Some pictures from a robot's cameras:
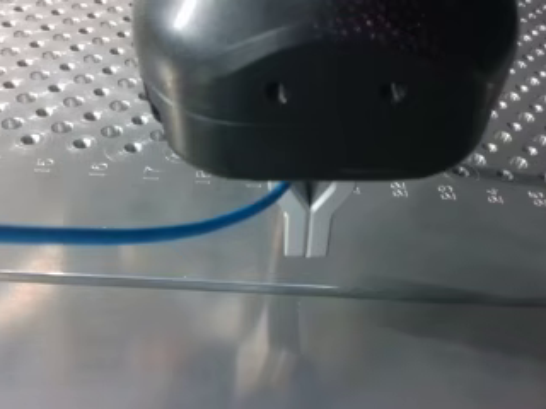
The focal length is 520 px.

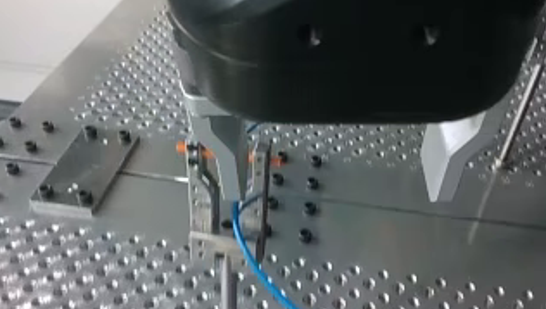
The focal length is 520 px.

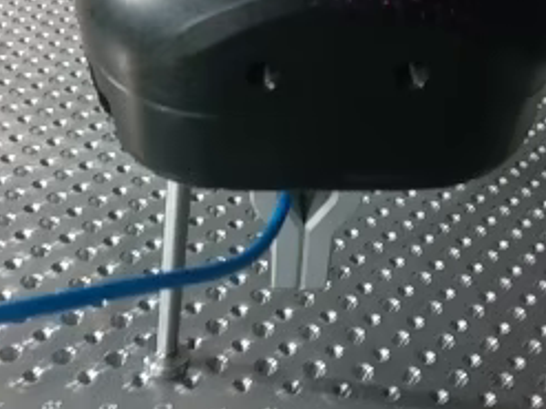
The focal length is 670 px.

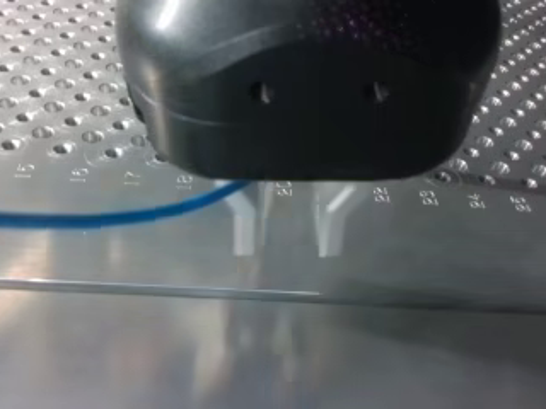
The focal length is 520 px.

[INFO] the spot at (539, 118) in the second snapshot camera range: 0.53 m.
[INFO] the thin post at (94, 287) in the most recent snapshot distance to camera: 0.16 m.
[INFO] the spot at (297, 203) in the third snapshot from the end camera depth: 0.42 m.
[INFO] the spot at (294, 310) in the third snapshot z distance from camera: 0.30 m.
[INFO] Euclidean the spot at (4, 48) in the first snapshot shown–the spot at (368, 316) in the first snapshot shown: 0.22 m.
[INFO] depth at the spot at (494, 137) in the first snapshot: 0.25 m.
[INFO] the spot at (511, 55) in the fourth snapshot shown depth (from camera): 0.34 m.
